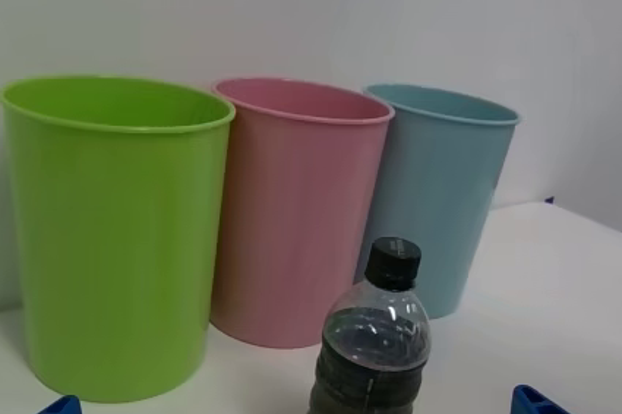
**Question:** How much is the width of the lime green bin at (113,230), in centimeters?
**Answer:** 14.6

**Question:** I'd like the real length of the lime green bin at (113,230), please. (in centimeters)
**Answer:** 26.9

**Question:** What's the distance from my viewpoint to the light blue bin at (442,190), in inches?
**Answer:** 22.1

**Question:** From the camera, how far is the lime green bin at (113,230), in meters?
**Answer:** 0.384

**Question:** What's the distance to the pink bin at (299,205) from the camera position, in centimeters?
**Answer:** 48.1

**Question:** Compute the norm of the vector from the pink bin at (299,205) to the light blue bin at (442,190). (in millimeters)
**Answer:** 162

